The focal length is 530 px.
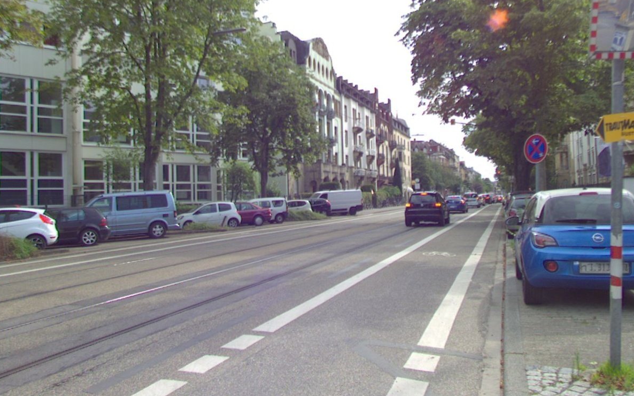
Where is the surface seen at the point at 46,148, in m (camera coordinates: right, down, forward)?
(-14.17, -2.50, 27.33)

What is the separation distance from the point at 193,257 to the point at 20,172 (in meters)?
17.9

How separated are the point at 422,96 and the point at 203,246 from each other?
19996 millimetres

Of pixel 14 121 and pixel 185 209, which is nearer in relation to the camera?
pixel 14 121

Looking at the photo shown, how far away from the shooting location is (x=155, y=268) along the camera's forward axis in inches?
573

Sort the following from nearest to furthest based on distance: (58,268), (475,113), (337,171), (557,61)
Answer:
(557,61) < (58,268) < (475,113) < (337,171)

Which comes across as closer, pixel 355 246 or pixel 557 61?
pixel 557 61

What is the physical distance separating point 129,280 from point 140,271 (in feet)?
6.47

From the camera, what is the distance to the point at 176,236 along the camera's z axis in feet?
72.8

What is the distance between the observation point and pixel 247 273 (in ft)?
40.7

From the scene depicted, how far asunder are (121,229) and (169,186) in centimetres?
2290

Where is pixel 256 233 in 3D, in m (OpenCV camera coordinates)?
(-3.50, 1.97, 30.89)

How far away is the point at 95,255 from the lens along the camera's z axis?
18809 mm

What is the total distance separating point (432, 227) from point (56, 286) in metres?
17.0

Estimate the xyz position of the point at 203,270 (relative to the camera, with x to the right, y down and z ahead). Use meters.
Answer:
(-2.87, 1.77, 13.43)

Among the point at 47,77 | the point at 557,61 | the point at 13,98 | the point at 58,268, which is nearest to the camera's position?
the point at 557,61

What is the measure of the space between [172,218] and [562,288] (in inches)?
711

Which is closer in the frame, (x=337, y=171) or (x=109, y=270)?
(x=109, y=270)

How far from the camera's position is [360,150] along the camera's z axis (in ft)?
258

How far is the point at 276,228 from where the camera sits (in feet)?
111

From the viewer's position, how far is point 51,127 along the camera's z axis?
2757 cm

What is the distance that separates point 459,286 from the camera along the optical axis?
10.1m

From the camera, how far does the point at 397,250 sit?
57.5 feet
